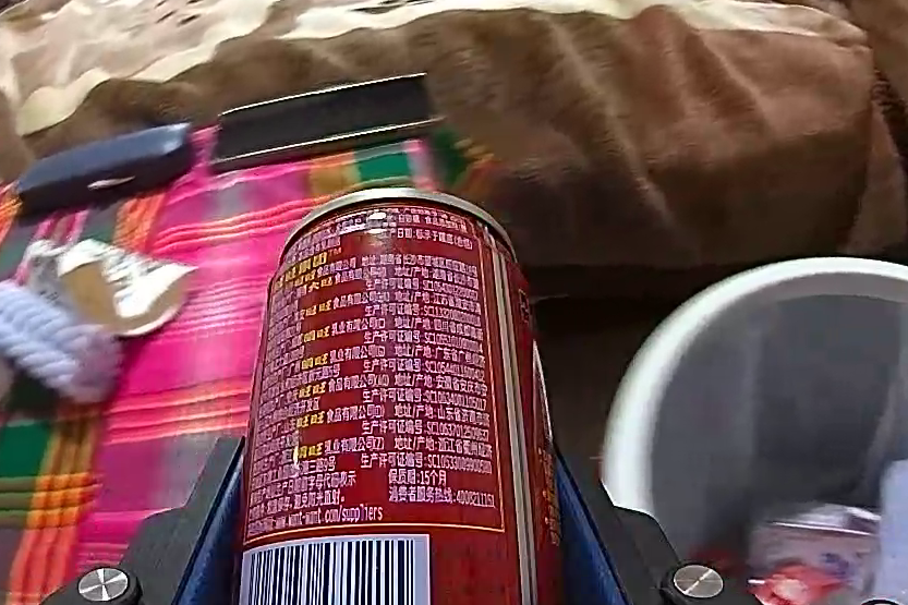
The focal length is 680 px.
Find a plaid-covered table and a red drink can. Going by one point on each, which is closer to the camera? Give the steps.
Plaid-covered table: pixel (146, 437), depth ≈ 27.0 cm
Red drink can: pixel (400, 470), depth ≈ 8.4 cm
Compare the depths: 8.4 < 27.0
Closer: red drink can
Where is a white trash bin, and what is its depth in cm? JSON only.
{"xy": [870, 501], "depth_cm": 29.7}
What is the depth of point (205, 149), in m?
0.460
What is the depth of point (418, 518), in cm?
8.0
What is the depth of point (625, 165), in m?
0.600
